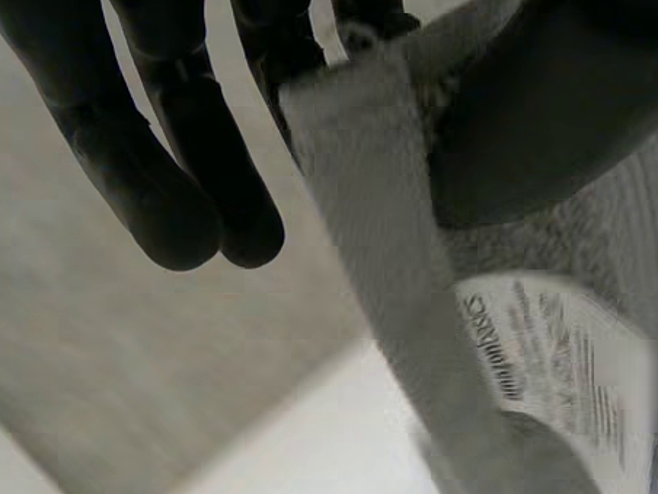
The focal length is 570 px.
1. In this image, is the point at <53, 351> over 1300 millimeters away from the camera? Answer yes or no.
no
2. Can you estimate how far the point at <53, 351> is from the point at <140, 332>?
Roughly 89 millimeters in a straight line.
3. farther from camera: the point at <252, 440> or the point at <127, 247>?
I'd go with the point at <127, 247>.
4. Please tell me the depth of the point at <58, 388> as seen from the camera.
Its depth is about 602 millimeters.
